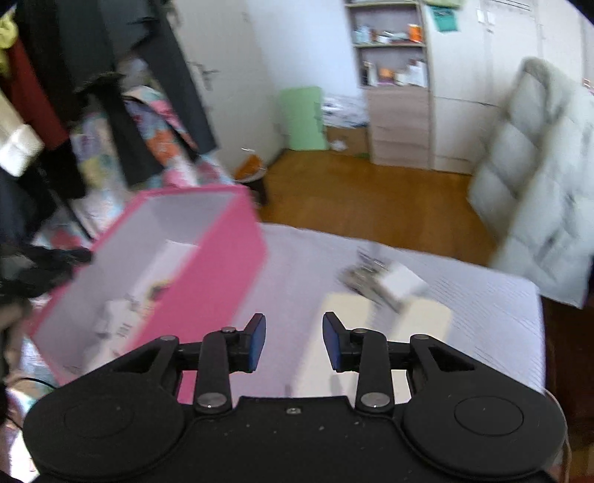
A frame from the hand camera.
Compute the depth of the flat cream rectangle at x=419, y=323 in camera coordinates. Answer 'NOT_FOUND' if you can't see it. 0.25 metres
